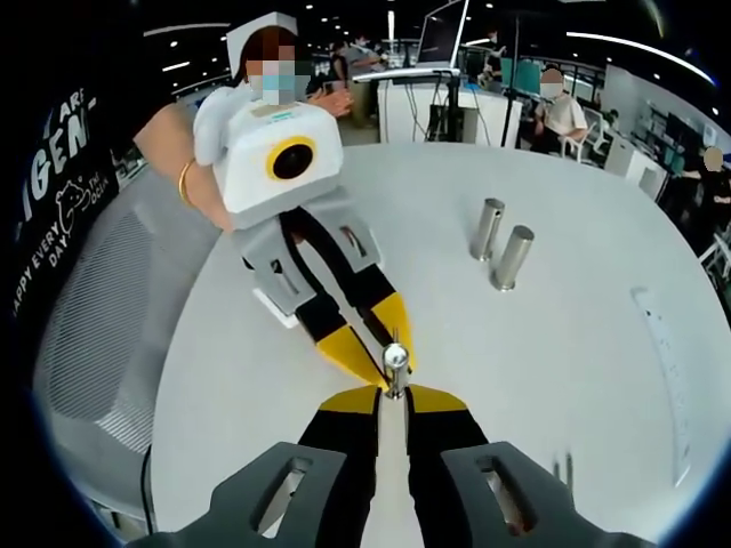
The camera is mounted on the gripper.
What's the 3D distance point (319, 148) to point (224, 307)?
199mm
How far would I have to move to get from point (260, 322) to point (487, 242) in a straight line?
233mm
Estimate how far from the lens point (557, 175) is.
386mm
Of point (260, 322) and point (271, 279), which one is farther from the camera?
point (260, 322)
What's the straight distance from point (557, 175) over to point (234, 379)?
641mm
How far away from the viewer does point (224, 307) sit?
218mm
